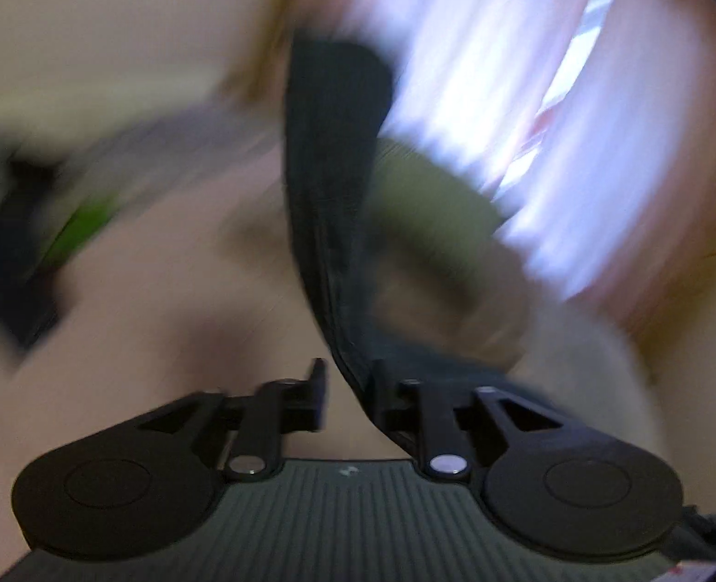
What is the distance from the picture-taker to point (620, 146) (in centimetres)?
119.0

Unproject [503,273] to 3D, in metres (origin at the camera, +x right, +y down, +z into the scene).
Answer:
(0.333, -0.040, 0.745)

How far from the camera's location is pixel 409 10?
118.7cm

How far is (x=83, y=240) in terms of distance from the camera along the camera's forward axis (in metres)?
0.565

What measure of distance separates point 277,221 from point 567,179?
1.426 meters

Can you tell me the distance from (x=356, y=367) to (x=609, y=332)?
1.396 meters

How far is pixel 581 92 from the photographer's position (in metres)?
1.134

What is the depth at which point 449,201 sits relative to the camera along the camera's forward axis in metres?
0.693

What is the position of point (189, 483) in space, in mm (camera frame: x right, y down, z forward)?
(-32, 37, 53)

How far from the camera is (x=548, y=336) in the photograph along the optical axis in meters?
0.895

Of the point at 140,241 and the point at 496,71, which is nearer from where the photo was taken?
the point at 140,241

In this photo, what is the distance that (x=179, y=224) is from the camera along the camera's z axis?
727mm

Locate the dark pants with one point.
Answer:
(332, 184)

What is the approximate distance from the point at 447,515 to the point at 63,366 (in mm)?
570

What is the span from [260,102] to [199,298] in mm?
1454

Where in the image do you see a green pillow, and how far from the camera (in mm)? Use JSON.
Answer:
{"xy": [431, 198], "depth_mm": 693}

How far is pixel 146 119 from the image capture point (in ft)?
2.854

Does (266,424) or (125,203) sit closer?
(266,424)

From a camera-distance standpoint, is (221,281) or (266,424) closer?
(266,424)
